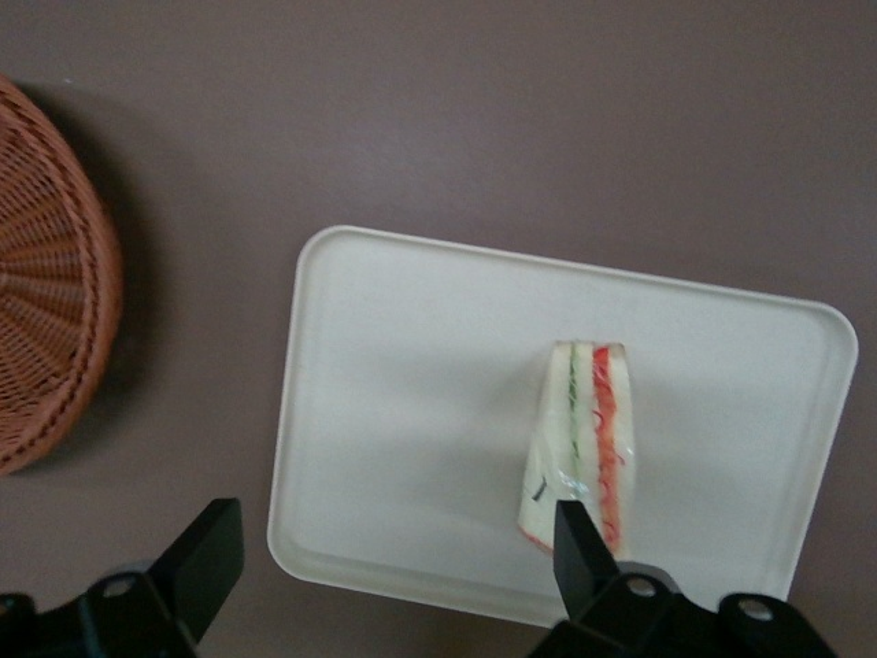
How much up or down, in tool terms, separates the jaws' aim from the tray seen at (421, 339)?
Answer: up 1.4 centimetres
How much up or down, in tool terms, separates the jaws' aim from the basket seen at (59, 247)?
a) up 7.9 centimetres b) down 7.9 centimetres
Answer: a
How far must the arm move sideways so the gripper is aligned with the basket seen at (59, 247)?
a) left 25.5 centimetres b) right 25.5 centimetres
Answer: a
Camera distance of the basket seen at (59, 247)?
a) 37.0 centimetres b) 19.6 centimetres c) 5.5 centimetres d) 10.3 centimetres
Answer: a
